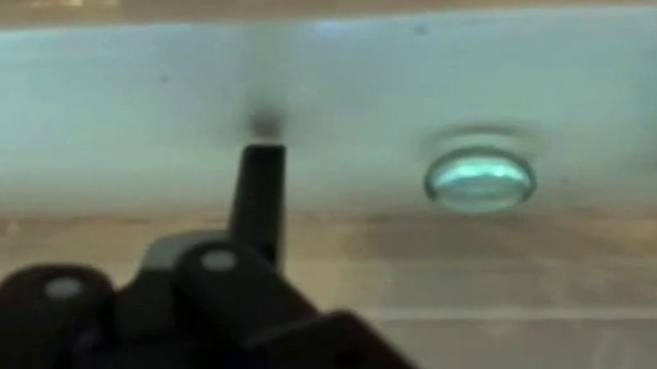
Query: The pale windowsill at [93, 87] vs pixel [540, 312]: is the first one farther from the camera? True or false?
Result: false
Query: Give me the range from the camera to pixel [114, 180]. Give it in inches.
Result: 7.0 in
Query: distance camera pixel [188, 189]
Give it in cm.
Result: 18.2 cm
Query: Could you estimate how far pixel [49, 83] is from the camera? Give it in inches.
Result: 5.6 in
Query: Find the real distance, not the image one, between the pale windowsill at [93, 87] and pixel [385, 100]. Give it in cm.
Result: 4.5 cm
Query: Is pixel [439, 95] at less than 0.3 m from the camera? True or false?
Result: true
